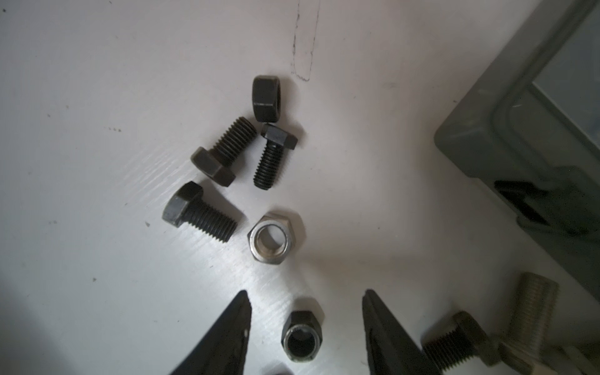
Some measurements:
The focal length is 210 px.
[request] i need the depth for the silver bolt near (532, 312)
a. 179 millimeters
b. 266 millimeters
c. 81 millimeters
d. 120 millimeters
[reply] d.
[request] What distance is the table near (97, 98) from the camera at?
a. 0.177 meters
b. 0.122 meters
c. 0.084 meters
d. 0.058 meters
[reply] b.
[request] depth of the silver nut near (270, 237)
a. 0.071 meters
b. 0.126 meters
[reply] b.
